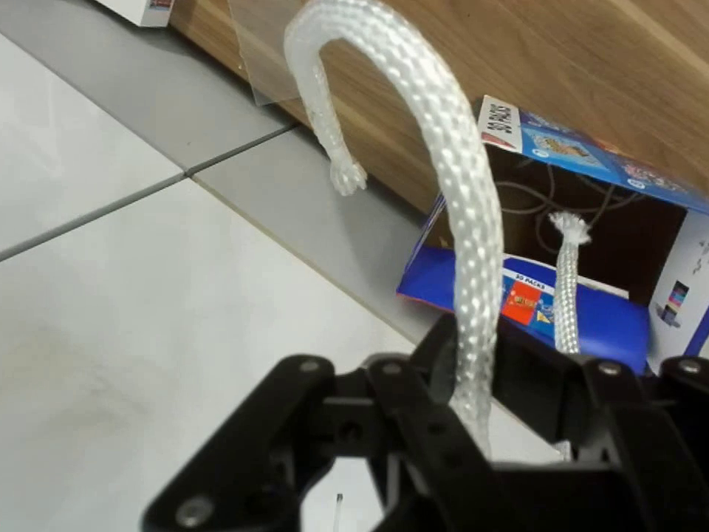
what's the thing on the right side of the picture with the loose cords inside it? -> it's an open cardboard box with blue flaps.
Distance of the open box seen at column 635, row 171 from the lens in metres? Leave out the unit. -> 0.464
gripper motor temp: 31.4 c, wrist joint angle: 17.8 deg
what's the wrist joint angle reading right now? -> 17.8 degrees
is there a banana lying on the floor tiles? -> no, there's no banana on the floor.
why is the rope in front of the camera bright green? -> it's not green, it's white
